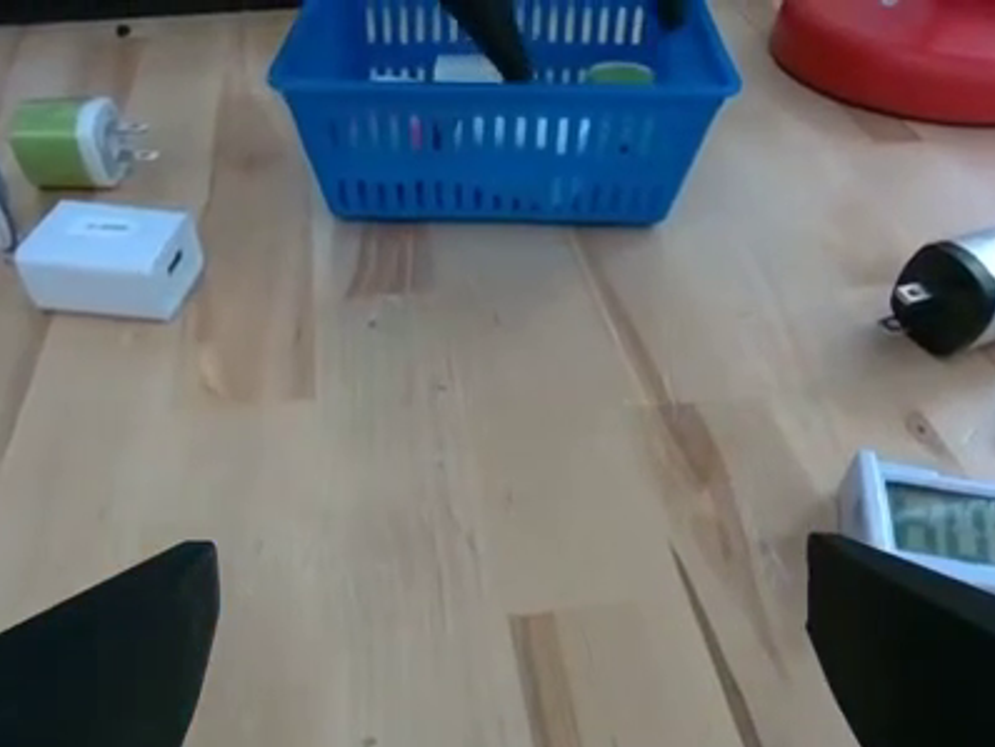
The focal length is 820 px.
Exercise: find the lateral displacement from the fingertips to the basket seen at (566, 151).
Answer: Right 1.1 in
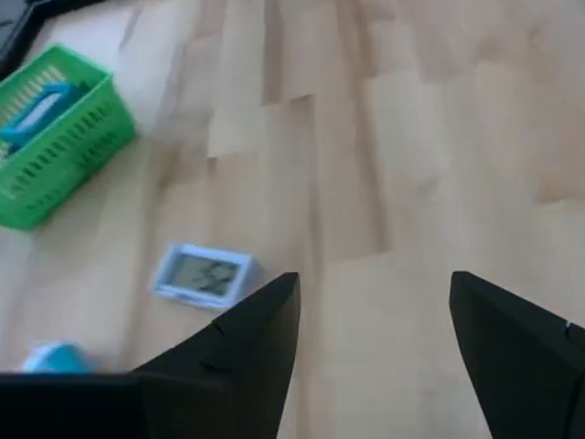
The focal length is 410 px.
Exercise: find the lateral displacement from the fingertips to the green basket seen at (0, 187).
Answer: Left 10.1 in
